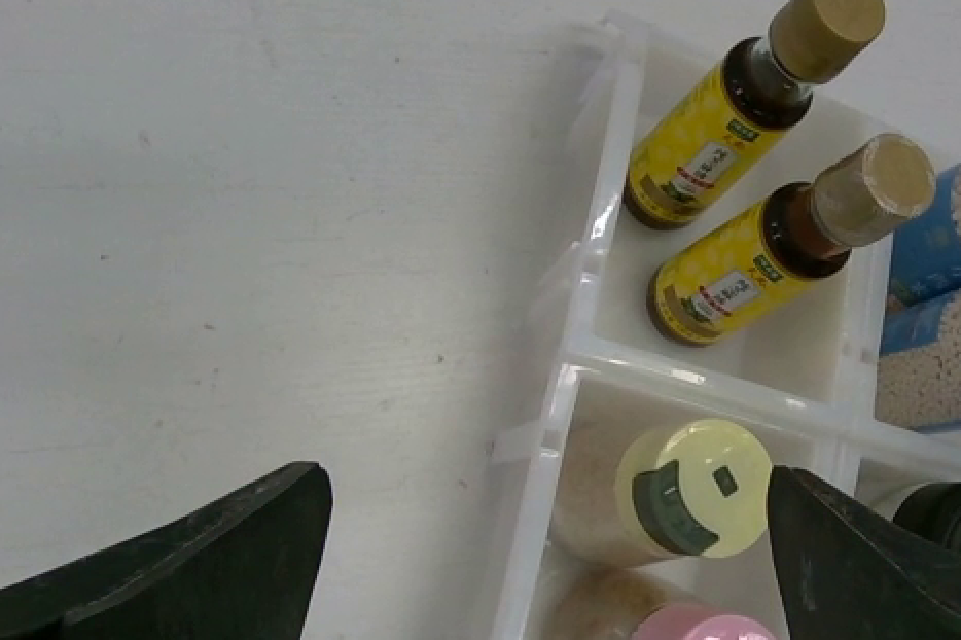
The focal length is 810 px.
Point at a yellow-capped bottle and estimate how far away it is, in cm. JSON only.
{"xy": [756, 95], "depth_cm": 28.7}
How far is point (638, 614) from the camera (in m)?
0.309
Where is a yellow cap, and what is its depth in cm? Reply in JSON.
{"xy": [828, 23], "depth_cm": 24.9}
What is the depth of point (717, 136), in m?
0.309
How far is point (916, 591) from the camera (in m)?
0.086
